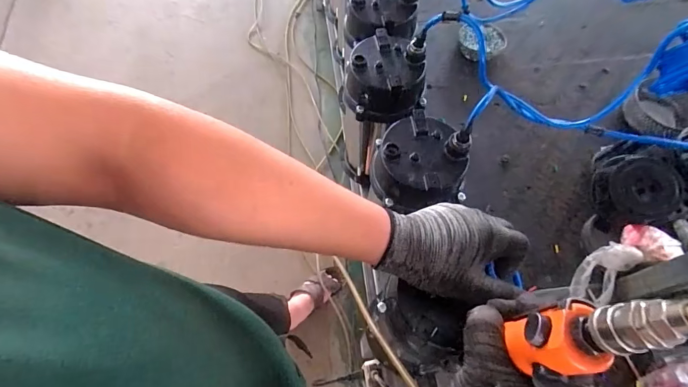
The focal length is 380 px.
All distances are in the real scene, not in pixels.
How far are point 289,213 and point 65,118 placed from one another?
166 mm

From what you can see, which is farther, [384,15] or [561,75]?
[561,75]

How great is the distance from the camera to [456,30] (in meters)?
0.89

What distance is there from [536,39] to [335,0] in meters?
0.51

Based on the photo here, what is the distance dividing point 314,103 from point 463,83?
1041 mm

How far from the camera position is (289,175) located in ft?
1.06

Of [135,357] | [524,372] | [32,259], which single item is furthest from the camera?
[524,372]

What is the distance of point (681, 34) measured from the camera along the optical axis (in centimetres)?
43.9

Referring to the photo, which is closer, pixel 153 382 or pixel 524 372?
pixel 153 382

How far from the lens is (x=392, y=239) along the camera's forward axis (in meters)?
0.35

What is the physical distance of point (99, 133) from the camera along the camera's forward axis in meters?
0.24

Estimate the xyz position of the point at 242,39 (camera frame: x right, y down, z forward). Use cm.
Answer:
(-50.3, -76.6, 187.7)

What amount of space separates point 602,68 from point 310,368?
1.18 m

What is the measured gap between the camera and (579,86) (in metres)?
0.86

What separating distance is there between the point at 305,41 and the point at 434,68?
1.16 meters

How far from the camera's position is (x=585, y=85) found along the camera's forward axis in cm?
86.2

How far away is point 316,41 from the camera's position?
185.4cm

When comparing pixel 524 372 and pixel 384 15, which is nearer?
pixel 524 372

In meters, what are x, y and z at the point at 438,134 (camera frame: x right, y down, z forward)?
(0.119, -0.075, 0.476)

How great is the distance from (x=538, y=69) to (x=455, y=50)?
20.2 centimetres

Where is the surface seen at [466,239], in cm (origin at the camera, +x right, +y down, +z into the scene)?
(11.7, 4.4, 35.9)

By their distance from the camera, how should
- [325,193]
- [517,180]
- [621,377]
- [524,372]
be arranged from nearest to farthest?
[524,372], [325,193], [621,377], [517,180]

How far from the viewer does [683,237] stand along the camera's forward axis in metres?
0.65
